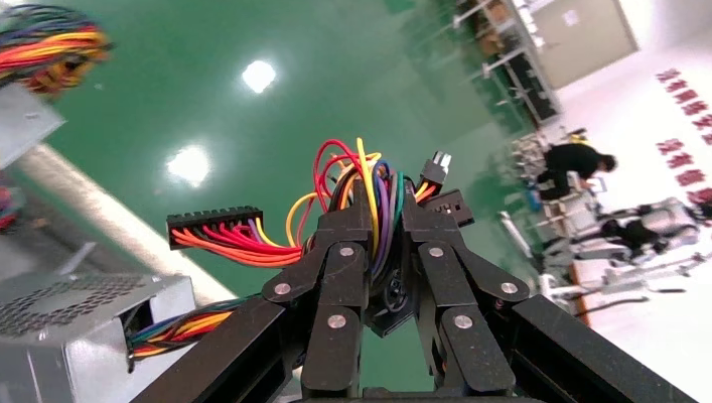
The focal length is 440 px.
measured depth of point x=44, y=81: 0.32 meters
depth reading for point x=77, y=199: 0.38 meters
point x=693, y=234 range from camera: 4.25 meters
front-most of point x=99, y=52, point x=655, y=283: point x=99, y=52
camera-to-point x=571, y=169 distance: 6.22 meters
real distance point x=44, y=81 to point x=571, y=169: 6.77 meters
